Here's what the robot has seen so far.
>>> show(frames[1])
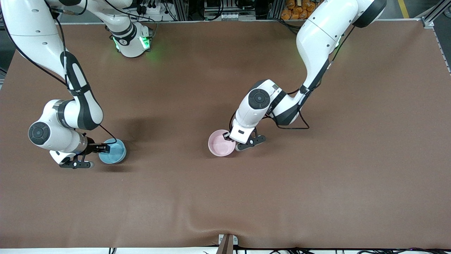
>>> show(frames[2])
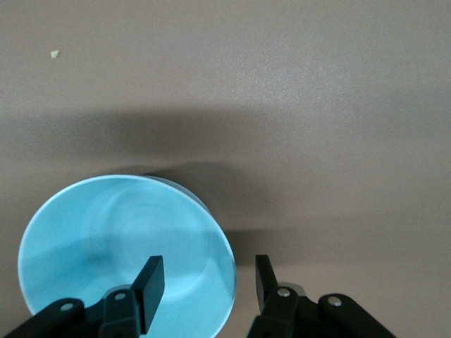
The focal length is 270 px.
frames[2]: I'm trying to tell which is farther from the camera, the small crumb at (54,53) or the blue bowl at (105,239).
The blue bowl

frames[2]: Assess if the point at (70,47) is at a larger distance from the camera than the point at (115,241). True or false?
False

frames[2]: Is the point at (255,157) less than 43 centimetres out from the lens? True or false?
True

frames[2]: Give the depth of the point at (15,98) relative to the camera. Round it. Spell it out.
Seventeen centimetres

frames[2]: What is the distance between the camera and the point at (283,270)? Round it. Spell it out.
Twenty centimetres

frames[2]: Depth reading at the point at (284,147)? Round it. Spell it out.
Eighteen centimetres

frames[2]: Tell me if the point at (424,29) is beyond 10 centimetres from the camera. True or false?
True

